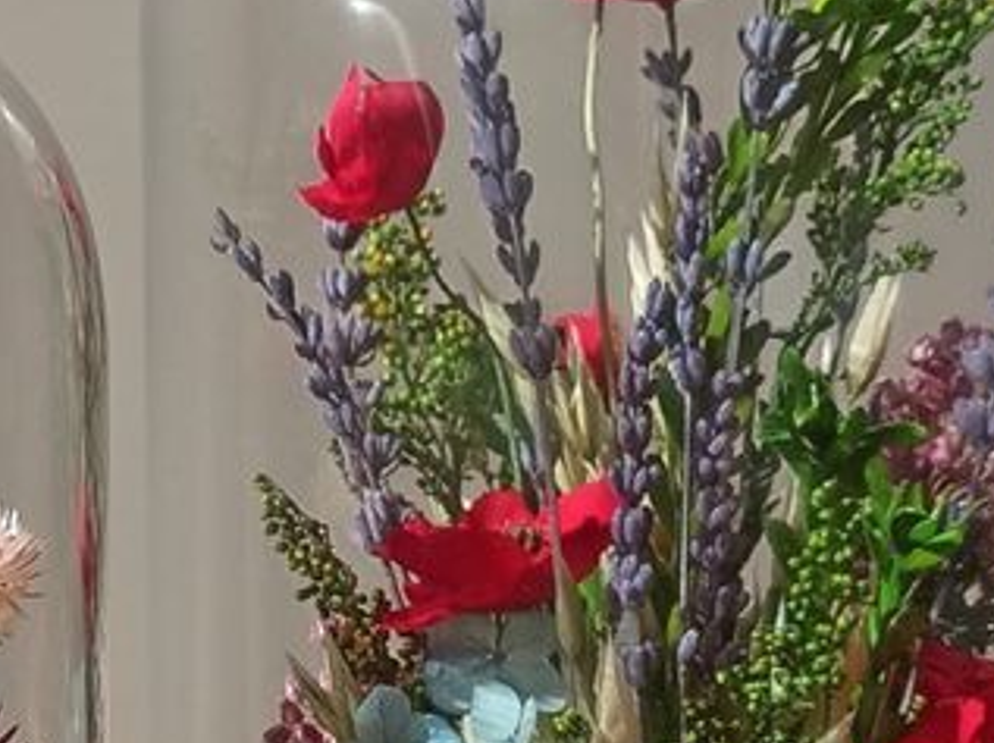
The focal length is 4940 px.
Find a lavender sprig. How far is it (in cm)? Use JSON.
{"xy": [710, 412], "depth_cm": 69.7}
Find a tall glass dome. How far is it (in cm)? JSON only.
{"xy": [682, 493], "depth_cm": 69.9}
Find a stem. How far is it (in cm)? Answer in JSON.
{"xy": [594, 29], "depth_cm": 71.4}
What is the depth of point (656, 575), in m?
0.70
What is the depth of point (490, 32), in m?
0.71
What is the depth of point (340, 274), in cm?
72.9
